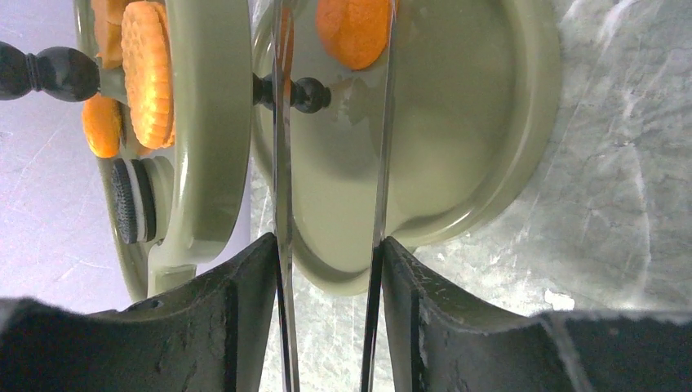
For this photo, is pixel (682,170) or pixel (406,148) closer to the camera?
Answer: pixel (682,170)
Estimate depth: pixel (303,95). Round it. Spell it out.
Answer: twenty-three centimetres
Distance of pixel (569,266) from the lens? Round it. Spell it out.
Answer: fifteen centimetres
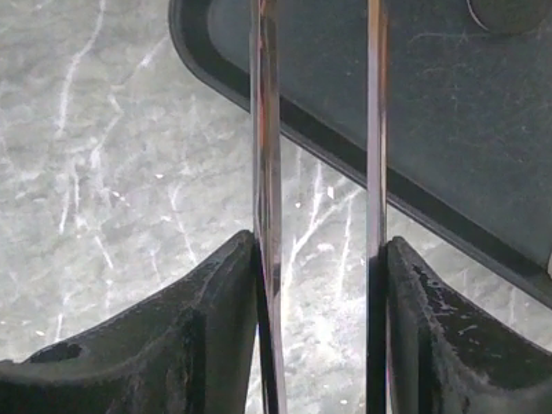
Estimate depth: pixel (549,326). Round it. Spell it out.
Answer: thirty-four centimetres
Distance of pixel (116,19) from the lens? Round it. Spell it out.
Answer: thirty-two centimetres
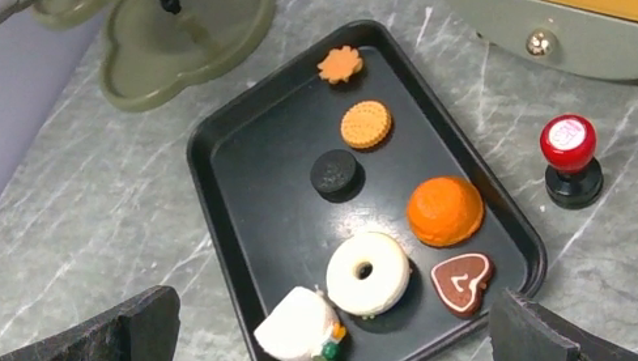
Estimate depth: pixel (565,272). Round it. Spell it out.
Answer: forty centimetres
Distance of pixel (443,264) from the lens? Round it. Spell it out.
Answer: forty-three centimetres
